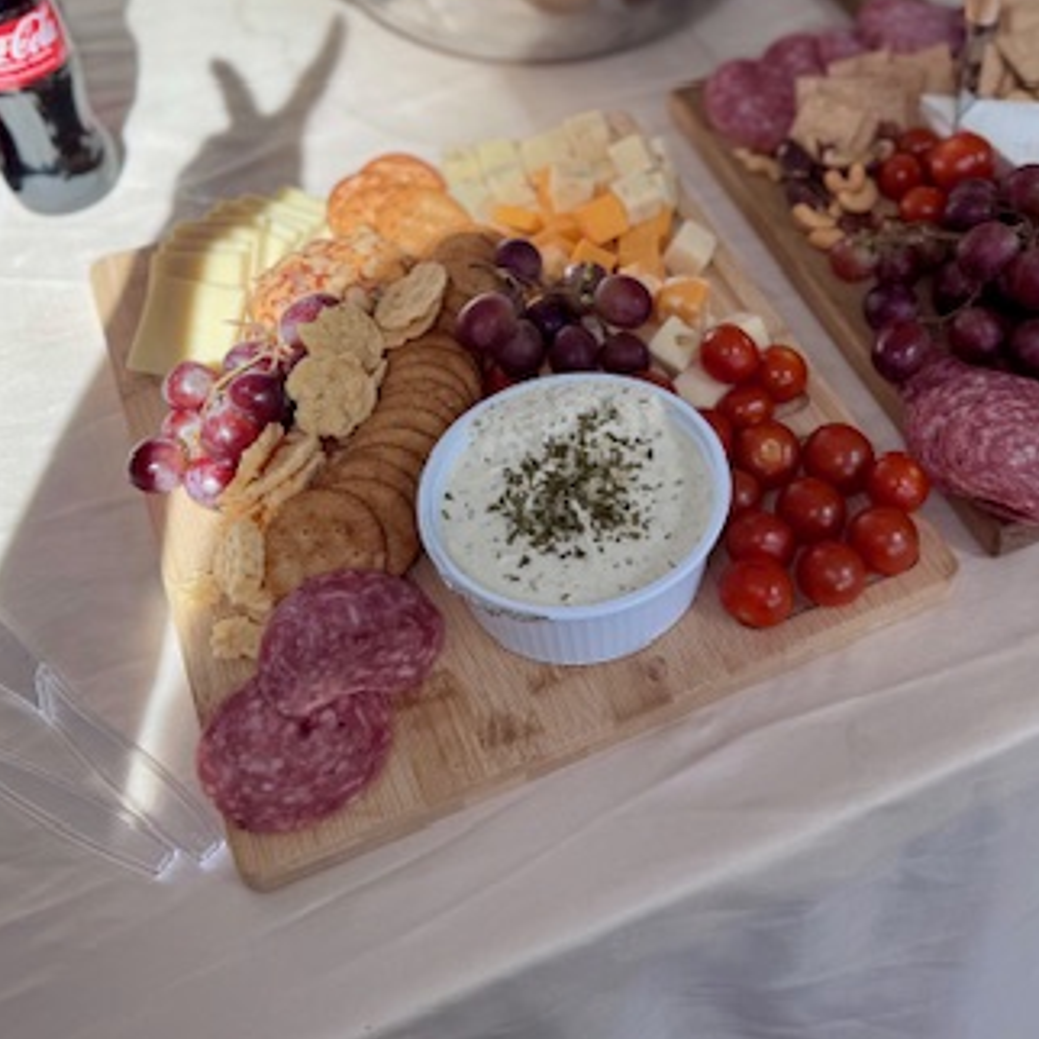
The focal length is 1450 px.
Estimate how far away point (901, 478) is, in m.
0.829
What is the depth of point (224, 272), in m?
0.981
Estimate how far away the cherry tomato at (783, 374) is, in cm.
89.9
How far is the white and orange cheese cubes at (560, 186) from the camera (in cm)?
103.3
